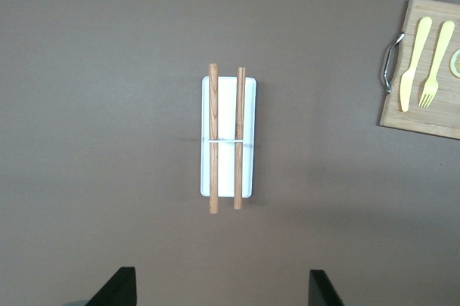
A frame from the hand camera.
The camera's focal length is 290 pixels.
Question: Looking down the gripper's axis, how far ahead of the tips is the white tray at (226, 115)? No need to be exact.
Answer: I'd say 17 in.

